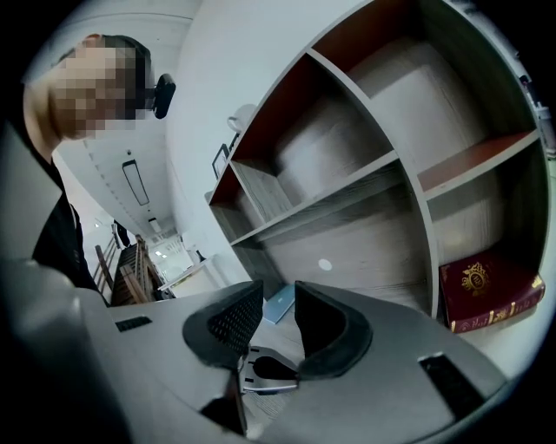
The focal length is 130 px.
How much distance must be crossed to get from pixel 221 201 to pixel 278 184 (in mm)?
328

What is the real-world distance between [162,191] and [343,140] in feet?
11.27

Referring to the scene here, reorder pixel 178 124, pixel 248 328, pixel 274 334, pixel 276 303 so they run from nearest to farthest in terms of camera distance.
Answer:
pixel 248 328, pixel 274 334, pixel 276 303, pixel 178 124

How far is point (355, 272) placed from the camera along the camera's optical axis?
14.15 inches

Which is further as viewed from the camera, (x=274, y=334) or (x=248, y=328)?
(x=274, y=334)

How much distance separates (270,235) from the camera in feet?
1.85

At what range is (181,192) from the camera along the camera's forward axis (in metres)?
1.49

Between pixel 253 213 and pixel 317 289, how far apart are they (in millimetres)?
524

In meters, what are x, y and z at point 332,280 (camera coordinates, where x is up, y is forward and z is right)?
(-0.221, 0.433, 0.195)

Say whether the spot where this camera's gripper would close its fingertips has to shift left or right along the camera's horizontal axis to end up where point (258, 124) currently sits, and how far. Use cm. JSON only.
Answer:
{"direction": "left", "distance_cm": 3.8}

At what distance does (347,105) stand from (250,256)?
646 mm

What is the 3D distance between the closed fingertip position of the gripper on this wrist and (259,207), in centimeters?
25.6

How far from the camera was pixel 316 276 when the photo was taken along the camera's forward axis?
477 mm

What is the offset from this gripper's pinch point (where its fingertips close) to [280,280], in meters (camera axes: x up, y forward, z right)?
(-0.263, 0.539, 0.015)

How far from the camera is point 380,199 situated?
25.2 centimetres

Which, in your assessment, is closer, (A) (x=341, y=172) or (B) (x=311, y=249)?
(A) (x=341, y=172)

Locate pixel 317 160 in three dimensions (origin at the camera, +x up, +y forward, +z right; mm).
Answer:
(153, 316, 101)

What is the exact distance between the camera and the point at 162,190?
2.28 m

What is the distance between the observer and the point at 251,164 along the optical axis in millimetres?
377

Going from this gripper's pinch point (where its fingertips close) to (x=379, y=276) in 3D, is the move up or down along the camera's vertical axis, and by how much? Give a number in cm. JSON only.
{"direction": "down", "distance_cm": 11.1}

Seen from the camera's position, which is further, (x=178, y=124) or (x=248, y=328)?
(x=178, y=124)

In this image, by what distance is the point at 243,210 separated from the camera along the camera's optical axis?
62.4 centimetres

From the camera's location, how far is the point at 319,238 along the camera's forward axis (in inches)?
16.02

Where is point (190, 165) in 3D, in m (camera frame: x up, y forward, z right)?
(0.448, 0.912, -0.718)

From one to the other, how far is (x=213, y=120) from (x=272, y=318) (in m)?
0.93

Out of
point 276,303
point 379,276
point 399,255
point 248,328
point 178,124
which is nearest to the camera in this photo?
point 248,328

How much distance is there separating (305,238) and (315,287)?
364mm
